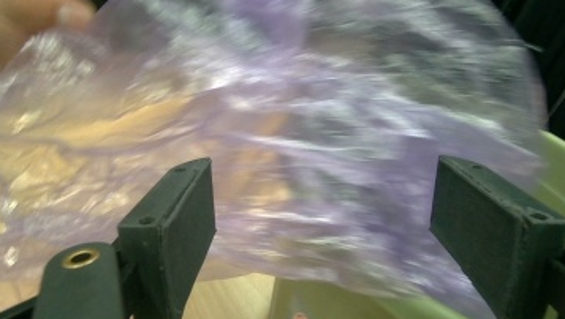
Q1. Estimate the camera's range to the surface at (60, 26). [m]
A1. about 0.172 m

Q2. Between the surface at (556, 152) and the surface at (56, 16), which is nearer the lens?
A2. the surface at (56, 16)

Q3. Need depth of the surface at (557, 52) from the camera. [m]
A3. about 1.659 m

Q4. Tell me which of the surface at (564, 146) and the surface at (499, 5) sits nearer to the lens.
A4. the surface at (564, 146)

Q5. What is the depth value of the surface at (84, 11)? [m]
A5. about 0.167 m

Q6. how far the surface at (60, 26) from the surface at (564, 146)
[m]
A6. about 0.321 m

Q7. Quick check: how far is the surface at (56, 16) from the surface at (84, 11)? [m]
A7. about 0.015 m

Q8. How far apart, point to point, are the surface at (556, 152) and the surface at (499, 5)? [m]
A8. about 1.394 m

